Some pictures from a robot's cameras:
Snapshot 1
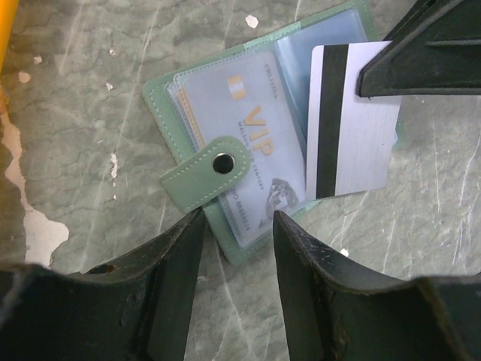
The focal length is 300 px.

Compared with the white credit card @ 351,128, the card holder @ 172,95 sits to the left in the photo.
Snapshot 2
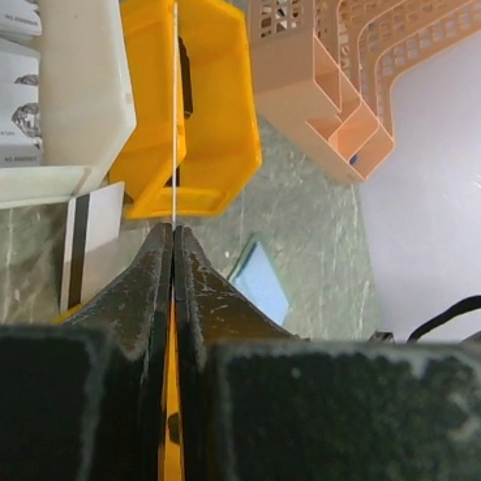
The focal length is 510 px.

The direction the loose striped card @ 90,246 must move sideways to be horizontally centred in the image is right.
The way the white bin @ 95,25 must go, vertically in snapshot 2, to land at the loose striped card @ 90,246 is down.
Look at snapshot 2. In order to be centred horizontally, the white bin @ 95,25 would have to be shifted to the right.
